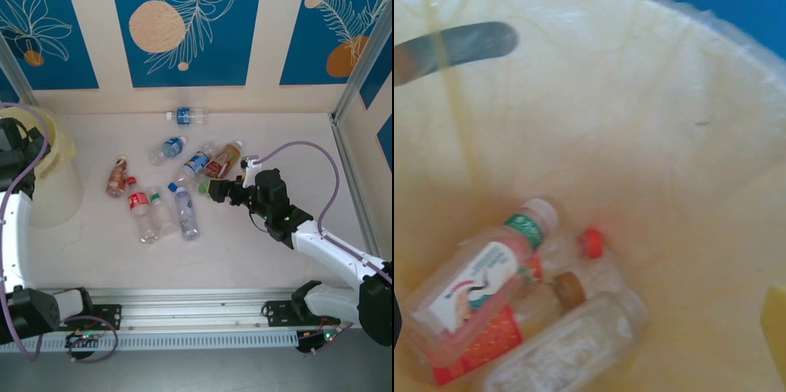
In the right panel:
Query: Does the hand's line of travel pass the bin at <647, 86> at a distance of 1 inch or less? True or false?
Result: false
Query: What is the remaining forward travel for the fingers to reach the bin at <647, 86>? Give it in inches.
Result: 7 inches
